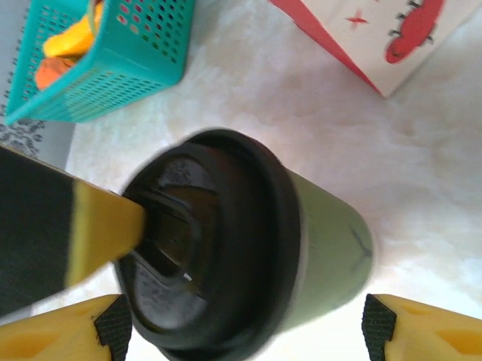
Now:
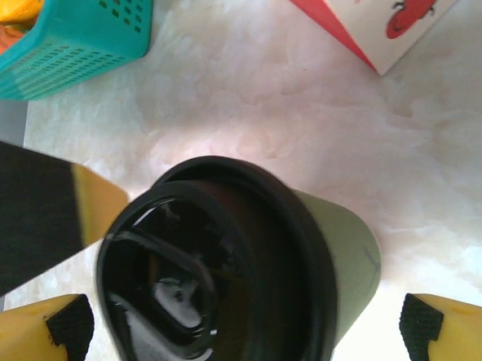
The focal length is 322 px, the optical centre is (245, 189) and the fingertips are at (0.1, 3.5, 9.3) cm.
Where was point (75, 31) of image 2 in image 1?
[119, 59]
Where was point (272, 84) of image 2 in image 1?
[288, 107]
